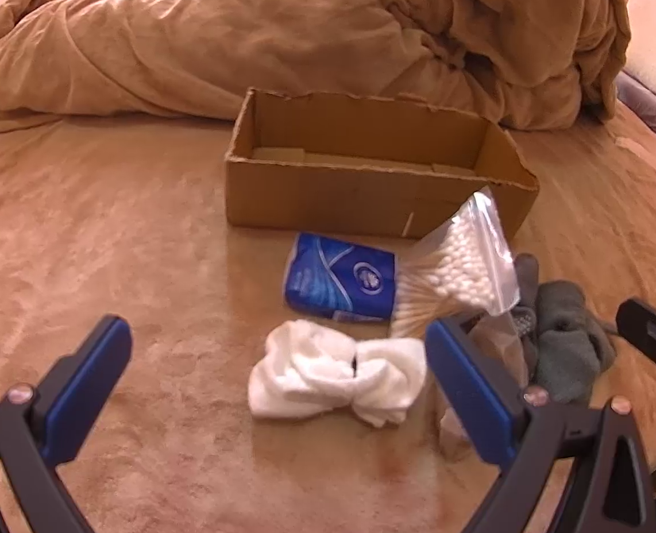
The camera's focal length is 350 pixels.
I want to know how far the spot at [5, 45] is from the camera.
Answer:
Approximately 30.1 cm.
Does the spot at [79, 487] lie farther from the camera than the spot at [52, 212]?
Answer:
No.
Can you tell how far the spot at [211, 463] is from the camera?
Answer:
It's roughly 16.6 cm from the lens.
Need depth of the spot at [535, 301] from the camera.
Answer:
Looks like 24.1 cm.
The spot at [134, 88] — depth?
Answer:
The camera is 34.9 cm from the spot at [134, 88].
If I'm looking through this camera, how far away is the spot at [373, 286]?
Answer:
Somewhere near 23.2 cm.
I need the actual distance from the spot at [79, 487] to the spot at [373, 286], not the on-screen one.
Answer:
Looks like 22.7 cm.
